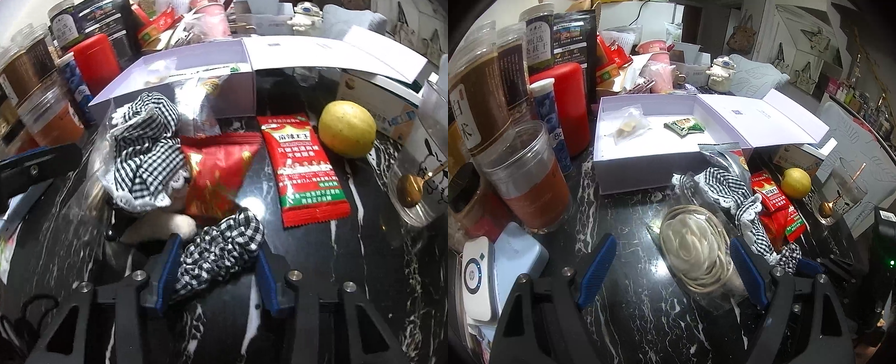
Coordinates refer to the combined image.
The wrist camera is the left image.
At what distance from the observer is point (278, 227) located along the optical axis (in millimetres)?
133

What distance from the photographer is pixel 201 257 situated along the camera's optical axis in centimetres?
10.4

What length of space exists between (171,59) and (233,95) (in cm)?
25.2

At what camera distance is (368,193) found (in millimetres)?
138

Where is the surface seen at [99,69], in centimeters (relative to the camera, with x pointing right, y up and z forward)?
(-22.2, 20.6, 24.6)

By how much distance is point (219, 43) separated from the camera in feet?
1.032

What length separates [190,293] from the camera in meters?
0.097

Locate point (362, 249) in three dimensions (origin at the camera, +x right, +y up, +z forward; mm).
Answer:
(106, -50, 111)

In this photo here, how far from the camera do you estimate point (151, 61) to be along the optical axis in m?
0.339

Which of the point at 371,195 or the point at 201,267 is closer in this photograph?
the point at 201,267

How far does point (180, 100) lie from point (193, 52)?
27.5cm

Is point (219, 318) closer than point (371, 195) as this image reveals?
Yes

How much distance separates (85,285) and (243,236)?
0.086 m

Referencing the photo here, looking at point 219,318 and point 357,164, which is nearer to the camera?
point 219,318

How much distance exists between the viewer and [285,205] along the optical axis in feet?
0.445

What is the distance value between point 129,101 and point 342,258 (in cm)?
27.0

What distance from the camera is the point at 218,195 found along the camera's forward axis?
0.380 feet

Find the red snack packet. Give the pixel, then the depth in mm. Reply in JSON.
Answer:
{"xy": [218, 175], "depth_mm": 114}
